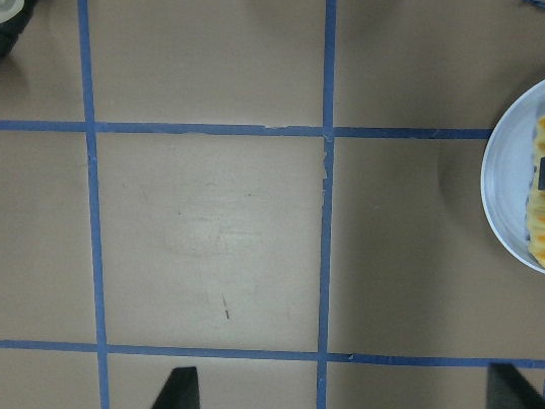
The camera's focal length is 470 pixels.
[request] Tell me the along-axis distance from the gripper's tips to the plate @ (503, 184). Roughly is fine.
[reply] 12 in
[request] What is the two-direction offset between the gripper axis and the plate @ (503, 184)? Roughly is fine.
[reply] right: 7 in, up: 2 in
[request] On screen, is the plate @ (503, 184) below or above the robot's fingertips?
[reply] above
